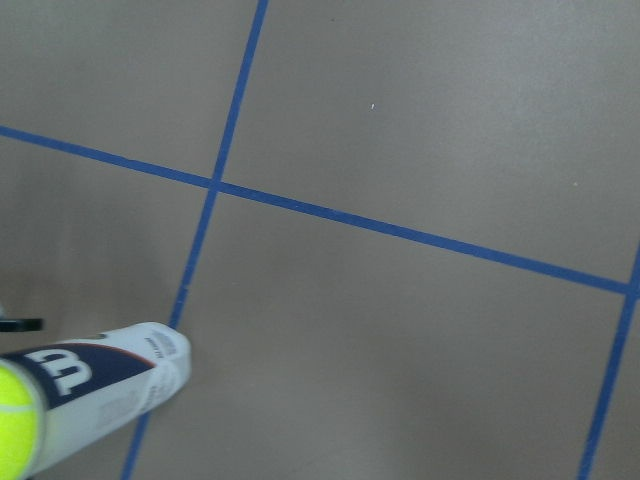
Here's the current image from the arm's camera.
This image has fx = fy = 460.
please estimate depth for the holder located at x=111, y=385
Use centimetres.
31.3 cm.
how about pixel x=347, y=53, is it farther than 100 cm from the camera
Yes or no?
No.
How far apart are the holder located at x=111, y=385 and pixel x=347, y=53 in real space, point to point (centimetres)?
Looks like 35.5 cm.
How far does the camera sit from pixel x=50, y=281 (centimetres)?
Roughly 47.4 cm.
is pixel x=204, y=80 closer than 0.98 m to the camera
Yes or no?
Yes.
